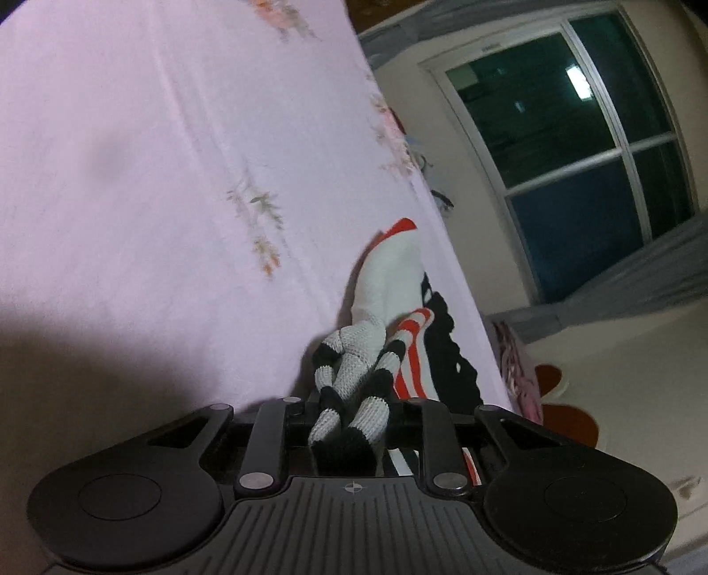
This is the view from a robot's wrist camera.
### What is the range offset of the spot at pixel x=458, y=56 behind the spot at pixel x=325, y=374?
128.3 centimeters

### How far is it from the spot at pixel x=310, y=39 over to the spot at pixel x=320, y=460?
39.1 centimeters

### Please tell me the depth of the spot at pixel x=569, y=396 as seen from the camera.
162.8 centimeters

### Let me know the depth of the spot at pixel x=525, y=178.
166.6 centimeters

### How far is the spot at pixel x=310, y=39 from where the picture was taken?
27.7 centimeters

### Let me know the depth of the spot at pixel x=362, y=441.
9.9 centimeters

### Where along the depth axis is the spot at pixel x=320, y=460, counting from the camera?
9.3 centimeters

